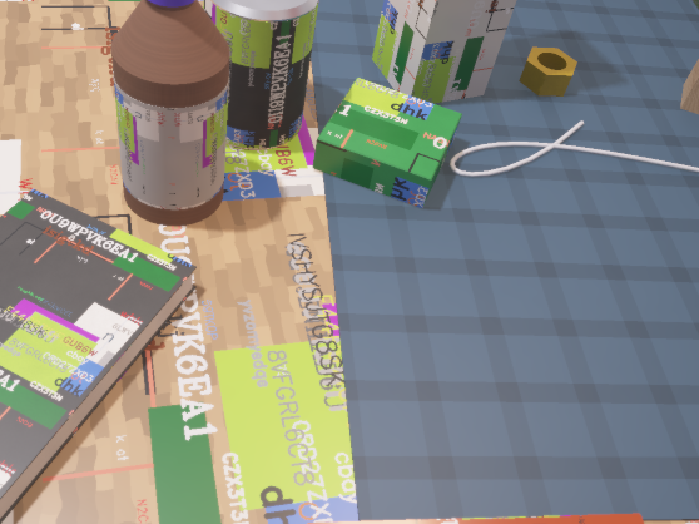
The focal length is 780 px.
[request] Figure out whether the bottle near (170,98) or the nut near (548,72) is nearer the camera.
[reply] The bottle.
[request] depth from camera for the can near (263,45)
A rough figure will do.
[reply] 494 mm.
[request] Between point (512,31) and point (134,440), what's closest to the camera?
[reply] Point (134,440).
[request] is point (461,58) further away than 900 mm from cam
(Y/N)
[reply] N.
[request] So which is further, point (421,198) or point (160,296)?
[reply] Point (421,198).
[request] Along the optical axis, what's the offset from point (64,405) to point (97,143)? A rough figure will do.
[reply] 159 mm.
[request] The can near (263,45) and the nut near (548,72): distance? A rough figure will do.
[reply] 263 mm.
